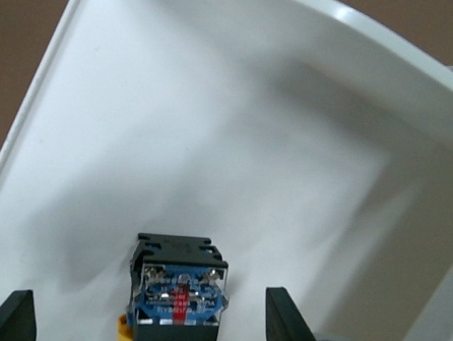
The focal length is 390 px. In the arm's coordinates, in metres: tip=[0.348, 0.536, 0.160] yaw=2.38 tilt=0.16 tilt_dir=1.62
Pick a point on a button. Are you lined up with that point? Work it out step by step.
Button: pixel (180, 298)
Going straight down, the gripper lands at: (150, 295)
Gap right in the picture: about 0.011 m
Gap up in the picture: about 0.005 m
Picture right, in the arm's axes = (cos(yaw), sin(yaw)) = (cos(2.38), sin(2.38)) = (-0.724, 0.690)
Picture up, in the arm's axes = (-sin(yaw), cos(yaw)) = (-0.690, -0.724)
Move = gap right * picture right + gap up * picture up = 0.011 * (-0.724, 0.690) + 0.005 * (-0.690, -0.724) = (-0.011, 0.004) m
New position = tip + move = (0.348, 0.536) + (-0.011, 0.004) = (0.337, 0.540) m
Length of the move = sqrt((-0.011)^2 + 0.004^2) = 0.012 m
Lined up (within 0.02 m)? 0.012 < 0.02, so yes
